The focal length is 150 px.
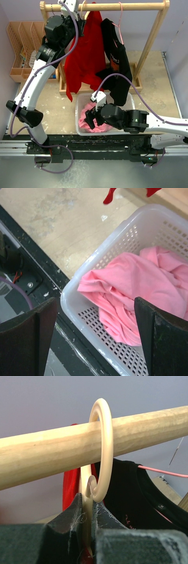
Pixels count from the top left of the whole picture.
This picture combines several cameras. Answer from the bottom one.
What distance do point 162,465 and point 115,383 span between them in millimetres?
575

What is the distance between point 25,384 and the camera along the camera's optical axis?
34.1 centimetres

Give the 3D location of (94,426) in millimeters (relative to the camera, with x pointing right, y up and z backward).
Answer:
(0, 29, -101)

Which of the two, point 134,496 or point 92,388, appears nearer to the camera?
point 134,496

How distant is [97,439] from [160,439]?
0.056m

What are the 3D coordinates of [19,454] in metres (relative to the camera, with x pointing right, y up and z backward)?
(-0.039, 0.008, -0.080)

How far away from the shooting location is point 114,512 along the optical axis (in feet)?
1.213

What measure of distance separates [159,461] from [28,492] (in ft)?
2.142

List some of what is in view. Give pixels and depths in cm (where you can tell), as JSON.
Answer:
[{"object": "rail", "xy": [49, 456], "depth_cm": 8.6}, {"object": "cream hanger", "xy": [102, 450]}]

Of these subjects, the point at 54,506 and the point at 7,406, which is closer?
the point at 7,406

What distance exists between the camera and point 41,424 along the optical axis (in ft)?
1.366

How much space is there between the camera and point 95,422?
10.4 centimetres

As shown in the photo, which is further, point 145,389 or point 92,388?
point 145,389

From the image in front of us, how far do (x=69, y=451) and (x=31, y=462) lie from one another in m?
0.022

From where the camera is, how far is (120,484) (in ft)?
1.059

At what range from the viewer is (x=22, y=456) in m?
0.081

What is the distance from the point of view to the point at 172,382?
1.670 feet

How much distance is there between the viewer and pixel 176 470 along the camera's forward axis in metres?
0.838
